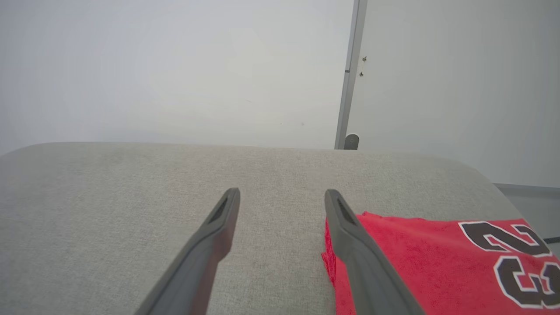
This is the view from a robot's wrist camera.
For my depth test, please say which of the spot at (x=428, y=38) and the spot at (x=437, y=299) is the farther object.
The spot at (x=428, y=38)

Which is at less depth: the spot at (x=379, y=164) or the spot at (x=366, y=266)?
The spot at (x=366, y=266)

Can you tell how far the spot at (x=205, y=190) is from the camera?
12.9 inches

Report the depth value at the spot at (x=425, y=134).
26.9 inches

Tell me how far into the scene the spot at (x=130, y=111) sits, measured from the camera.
26.6 inches

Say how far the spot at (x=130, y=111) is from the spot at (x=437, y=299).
32.8 inches

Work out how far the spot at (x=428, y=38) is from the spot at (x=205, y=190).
25.4 inches

